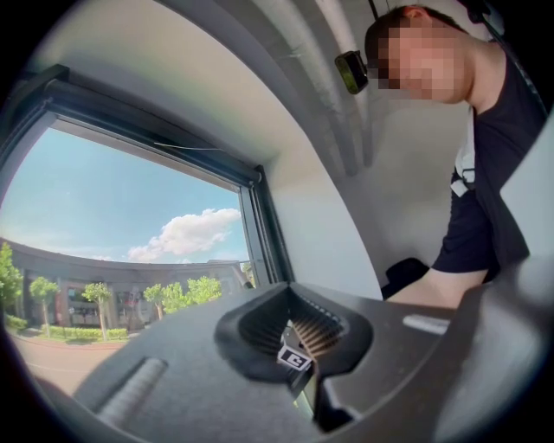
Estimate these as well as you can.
Estimate the camera's range to the spot at pixel (368,187). A rough figure will do. Reply in plain English.
Its depth is about 44 inches.

what depth is the spot at pixel (372,247) at
A rough figure will do. Reply in plain English.
Maybe 40 inches.

Depth of the spot at pixel (224,303) from the viewer? A rough figure will do. Reply in plain English.
I'd estimate 3 inches.

So how far away from us is the spot at pixel (260,110) in this picture? A rough figure will do. Reply in plain English.
I'd say 14 inches.

is the camera less than 10 inches away from the spot at pixel (228,200)
(yes/no)
No

what is distance of the spot at pixel (204,113) to the camera
A rough figure will do. Reply in plain English.
It's roughly 12 inches from the lens.

If you measured straight from the spot at pixel (260,110) to the spot at pixel (372,247) with a ruler, what would you get? A rough figure will do. Reply in plain English.
Around 50 inches, point to point.

